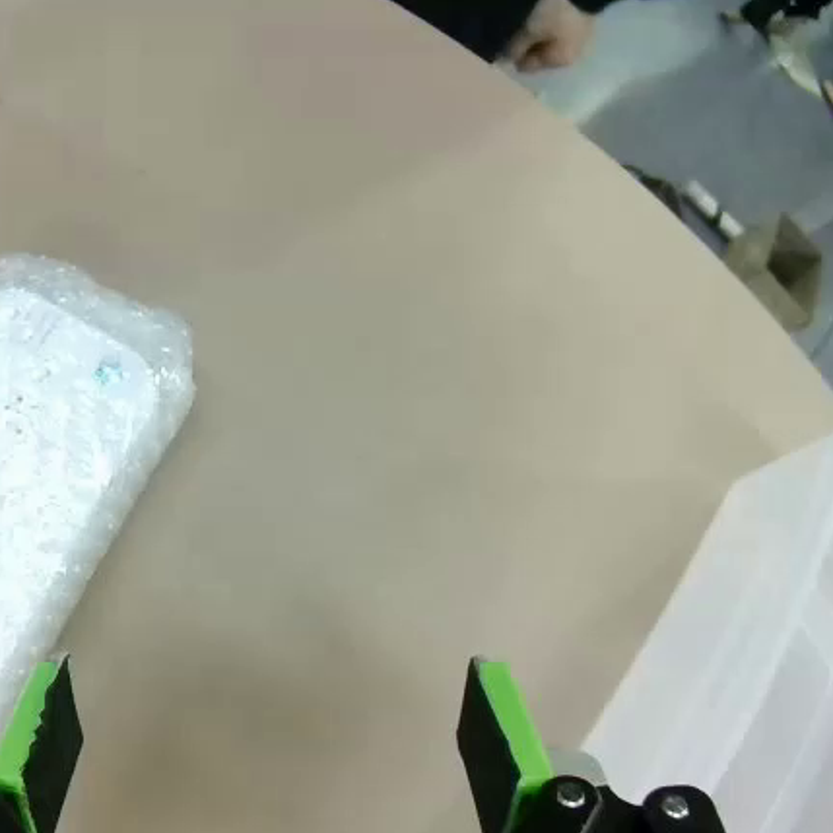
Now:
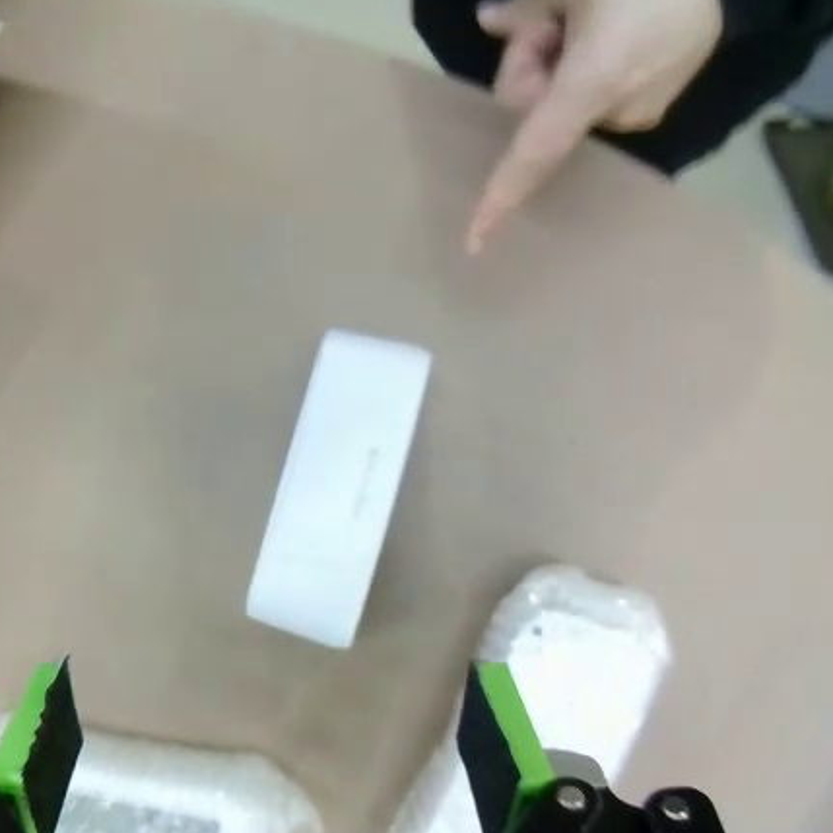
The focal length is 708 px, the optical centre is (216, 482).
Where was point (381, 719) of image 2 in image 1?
out of view
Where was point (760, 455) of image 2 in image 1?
[361, 229]
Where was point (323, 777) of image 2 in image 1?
out of view
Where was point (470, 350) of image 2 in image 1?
[34, 95]
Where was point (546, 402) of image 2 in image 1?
[95, 144]
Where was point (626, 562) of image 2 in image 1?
[146, 314]
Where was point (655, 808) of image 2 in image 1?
on the gripper
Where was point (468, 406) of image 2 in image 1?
[10, 143]
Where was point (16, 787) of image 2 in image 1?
on the gripper
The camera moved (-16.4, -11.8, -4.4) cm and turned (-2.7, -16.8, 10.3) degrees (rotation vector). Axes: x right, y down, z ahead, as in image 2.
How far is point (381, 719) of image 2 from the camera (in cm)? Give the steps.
In image 1: out of view, so can't triangulate
Depth ≈ 34.2 cm
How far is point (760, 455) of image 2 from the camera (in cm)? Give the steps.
In image 1: (361, 229)
Lens distortion: too large to triangulate
Depth ≈ 28.8 cm
